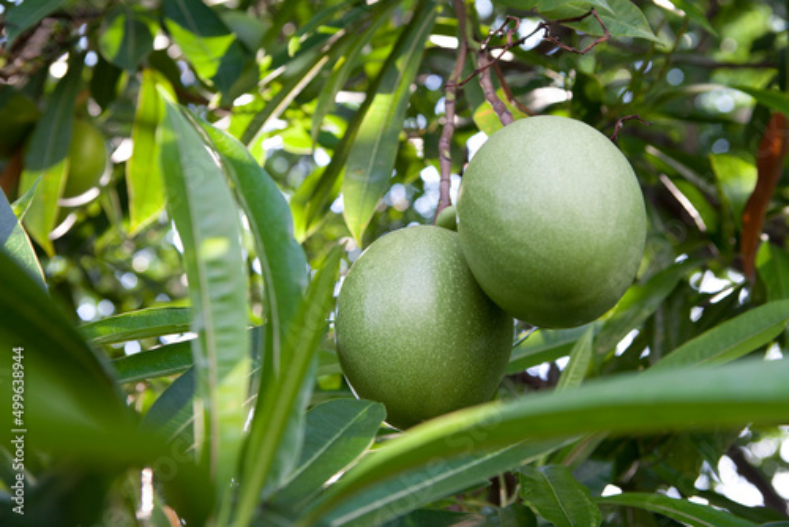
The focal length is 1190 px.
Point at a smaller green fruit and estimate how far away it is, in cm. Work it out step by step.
Location: (420, 327)
Edge pixels: (388, 234), (447, 411)
Apparent size = √((447 − 388)² + (411 − 234)²) = 187 px
True size ≈ 8.0 cm
Depth = focal length × true size ÷ apparent size = 1190 × 8.0 ÷ 187 = 50.9 cm
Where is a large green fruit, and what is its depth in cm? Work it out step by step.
Location: (551, 221)
Edge pixels: (530, 117), (575, 325)
Apparent size = √((575 − 530)² + (325 − 117)²) = 213 px
True size ≈ 8.7 cm
Depth = focal length × true size ÷ apparent size = 1190 × 8.7 ÷ 213 = 48.6 cm
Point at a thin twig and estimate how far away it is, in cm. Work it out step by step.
Location: (545, 37)
Edge pixels: (459, 82), (605, 24)
Apparent size = √((605 − 459)² + (82 − 24)²) = 157 px
True size ≈ 7.8 cm
Depth = focal length × true size ÷ apparent size = 1190 × 7.8 ÷ 157 = 59.1 cm
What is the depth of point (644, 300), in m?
0.73
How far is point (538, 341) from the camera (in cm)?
65.8
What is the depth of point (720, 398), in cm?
30.3
